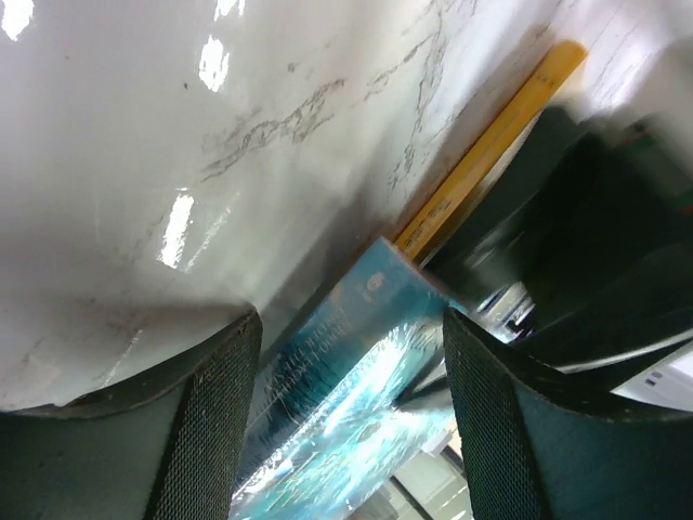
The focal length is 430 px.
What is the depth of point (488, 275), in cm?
19.5
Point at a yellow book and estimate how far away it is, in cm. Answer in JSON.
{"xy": [564, 59], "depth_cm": 18.1}
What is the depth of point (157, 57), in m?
0.066
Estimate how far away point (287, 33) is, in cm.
8.1
